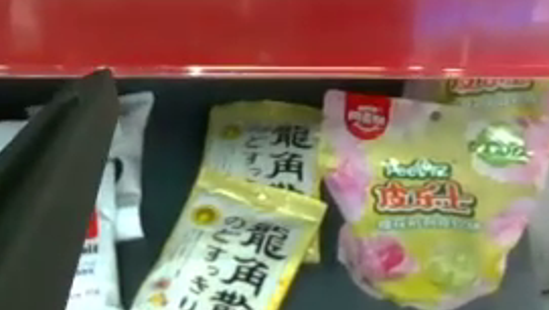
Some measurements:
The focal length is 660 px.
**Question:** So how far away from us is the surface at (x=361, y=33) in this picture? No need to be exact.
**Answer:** about 0.24 metres

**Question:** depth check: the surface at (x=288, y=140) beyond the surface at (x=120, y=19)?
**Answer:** yes

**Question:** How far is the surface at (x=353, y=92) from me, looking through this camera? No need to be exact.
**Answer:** about 0.51 metres

